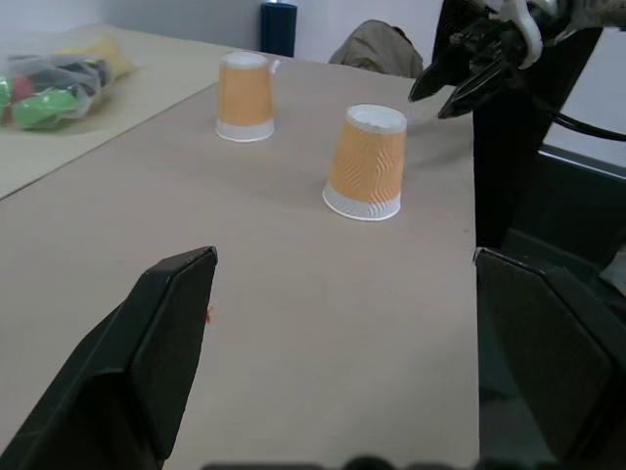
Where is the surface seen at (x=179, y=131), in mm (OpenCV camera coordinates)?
(-152, -119, 436)

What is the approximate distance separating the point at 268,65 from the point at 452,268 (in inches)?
11.55

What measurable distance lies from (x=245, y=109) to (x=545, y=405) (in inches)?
15.85

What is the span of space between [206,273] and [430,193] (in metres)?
0.320

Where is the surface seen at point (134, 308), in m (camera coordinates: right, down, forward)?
(-0.032, 0.013, 0.068)

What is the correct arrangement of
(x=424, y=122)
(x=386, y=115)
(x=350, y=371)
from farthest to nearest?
1. (x=424, y=122)
2. (x=386, y=115)
3. (x=350, y=371)

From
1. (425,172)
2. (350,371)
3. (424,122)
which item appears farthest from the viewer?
(424,122)

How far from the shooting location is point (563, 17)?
13.47 inches

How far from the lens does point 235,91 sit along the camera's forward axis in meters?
0.408

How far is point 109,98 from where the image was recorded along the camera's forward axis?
491 millimetres

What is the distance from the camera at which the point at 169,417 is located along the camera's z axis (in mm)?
70

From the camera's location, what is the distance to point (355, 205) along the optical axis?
332 mm

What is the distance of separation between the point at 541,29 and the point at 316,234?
10.96 inches

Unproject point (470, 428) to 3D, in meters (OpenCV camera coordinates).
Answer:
(0.079, 0.097, 0.192)

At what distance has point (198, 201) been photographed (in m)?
0.332

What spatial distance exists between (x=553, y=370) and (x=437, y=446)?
0.137m

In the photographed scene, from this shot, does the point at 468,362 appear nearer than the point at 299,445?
No

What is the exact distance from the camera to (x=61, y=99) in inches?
16.05

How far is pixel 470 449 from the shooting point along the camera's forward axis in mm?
183

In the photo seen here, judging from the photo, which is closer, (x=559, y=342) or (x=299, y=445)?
(x=559, y=342)

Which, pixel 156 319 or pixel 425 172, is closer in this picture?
pixel 156 319

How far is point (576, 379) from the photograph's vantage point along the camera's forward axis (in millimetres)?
66

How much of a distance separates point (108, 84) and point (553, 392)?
550 mm
